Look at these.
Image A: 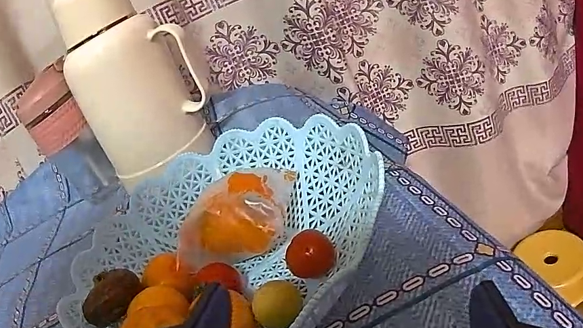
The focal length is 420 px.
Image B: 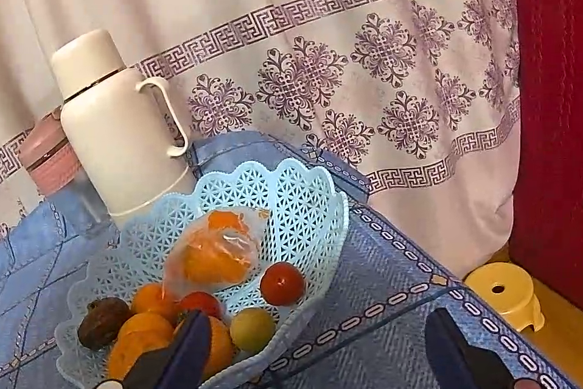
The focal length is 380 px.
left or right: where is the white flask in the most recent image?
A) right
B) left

B) left

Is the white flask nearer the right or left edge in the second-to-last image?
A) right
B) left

B) left

